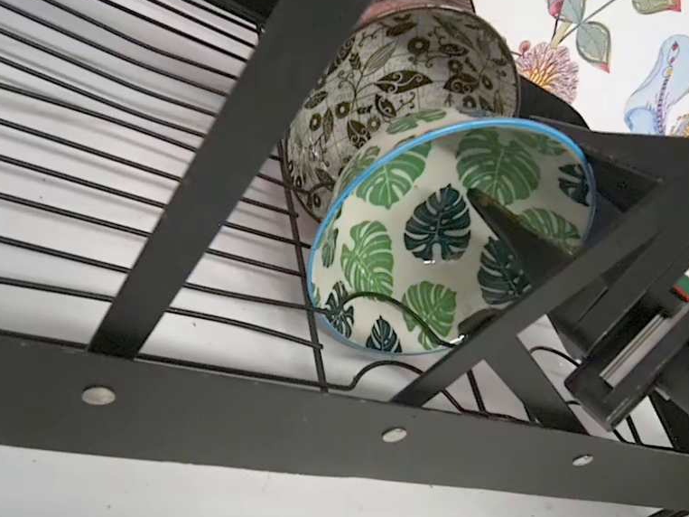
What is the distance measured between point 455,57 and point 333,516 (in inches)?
8.62

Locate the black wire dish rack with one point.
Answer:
(10,382)

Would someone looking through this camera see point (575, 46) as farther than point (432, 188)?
Yes

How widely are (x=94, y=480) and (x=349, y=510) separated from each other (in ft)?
0.334

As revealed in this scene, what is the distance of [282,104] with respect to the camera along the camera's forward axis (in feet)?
0.342

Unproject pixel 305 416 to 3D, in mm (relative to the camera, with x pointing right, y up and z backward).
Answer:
(-12, -45, -181)

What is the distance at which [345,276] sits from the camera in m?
0.287

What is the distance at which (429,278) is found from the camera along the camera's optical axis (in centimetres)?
31.0

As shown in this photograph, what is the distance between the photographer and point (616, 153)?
0.233m

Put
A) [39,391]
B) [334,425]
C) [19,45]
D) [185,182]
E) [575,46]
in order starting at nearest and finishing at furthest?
[185,182], [39,391], [334,425], [19,45], [575,46]

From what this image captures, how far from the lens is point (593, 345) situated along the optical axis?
0.209 meters

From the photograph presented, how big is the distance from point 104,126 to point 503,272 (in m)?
0.200

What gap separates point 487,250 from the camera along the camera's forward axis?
1.000 feet

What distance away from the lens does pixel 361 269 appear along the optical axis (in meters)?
0.298

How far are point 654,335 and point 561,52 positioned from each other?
45.3 cm

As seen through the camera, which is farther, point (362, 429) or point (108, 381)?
point (362, 429)

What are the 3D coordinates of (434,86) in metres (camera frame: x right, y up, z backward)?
(0.047, 0.084, -0.341)

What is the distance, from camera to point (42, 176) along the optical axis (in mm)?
250
